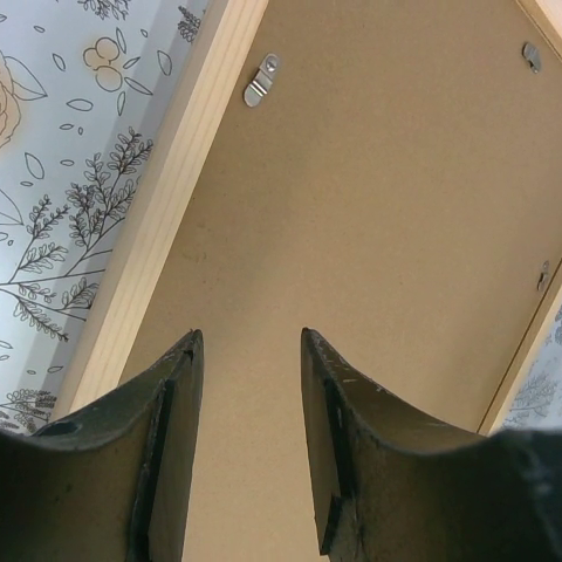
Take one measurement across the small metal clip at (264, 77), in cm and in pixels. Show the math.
Physical span ≈ 2.4 cm
Opposite edges: (248, 104), (278, 56)
Span in the image = √((278 - 248)² + (104 - 56)²) = 57 px
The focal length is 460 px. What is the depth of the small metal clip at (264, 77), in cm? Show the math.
Distance = focal length · physical span / span in the image = 460 · 2.4 / 57 = 19.4 cm
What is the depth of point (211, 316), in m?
0.210
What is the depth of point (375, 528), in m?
0.063
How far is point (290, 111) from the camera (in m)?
0.199
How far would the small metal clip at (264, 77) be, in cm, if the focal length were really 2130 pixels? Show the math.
Distance = focal length · physical span / span in the image = 2130 · 2.4 / 57 = 89.7 cm
